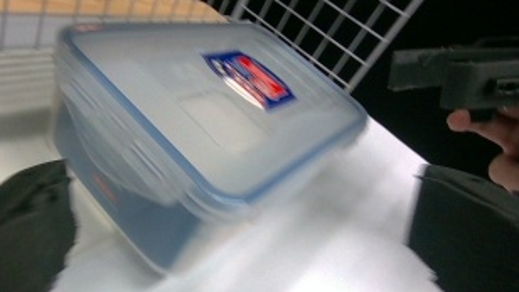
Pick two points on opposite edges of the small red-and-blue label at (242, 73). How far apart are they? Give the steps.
True size ≈ 4.9 cm
Edge pixels: (218, 54), (281, 103)
Size in pixels = sqrt((281 - 218)^2 + (103 - 54)^2) = 80 px
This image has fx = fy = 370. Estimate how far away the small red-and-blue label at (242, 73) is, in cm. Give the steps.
Depth = focal length * true size / size in pixels = 370 * 4.9 / 80 = 22.7 cm
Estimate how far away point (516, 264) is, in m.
0.064
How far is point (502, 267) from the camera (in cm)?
6.6
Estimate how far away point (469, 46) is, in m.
0.243
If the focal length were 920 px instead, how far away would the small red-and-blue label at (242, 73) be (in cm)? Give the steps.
Depth = focal length * true size / size in pixels = 920 * 4.9 / 80 = 56.4 cm
